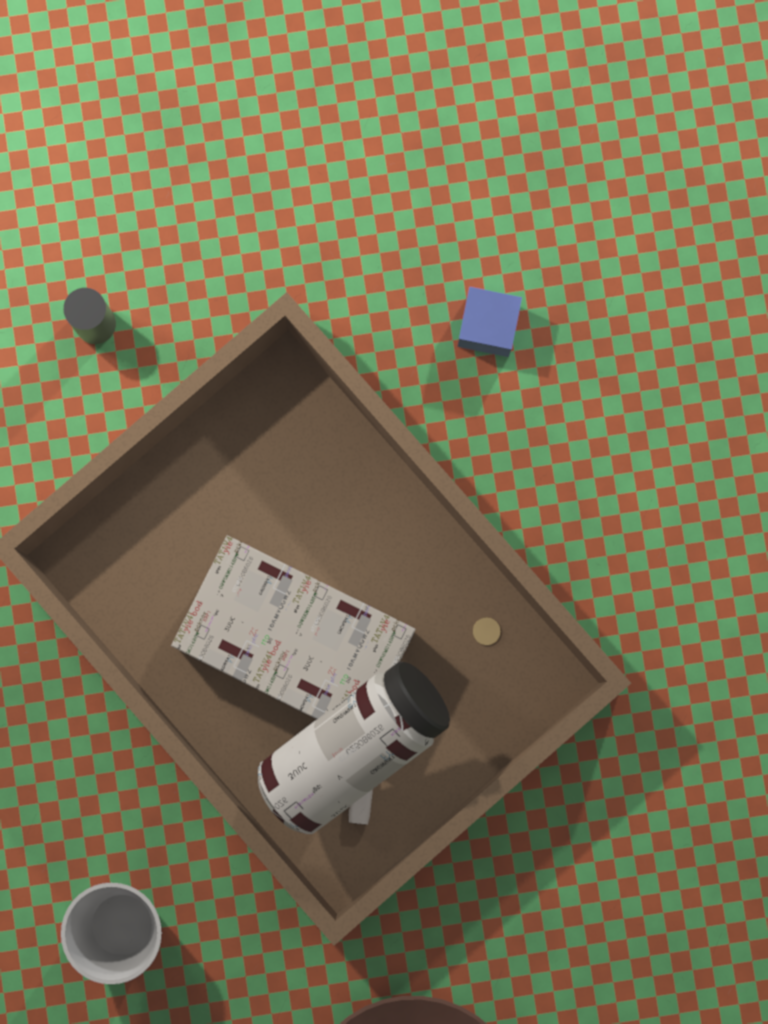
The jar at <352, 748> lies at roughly 1.8 m from the camera.
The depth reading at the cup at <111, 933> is 1.9 m.
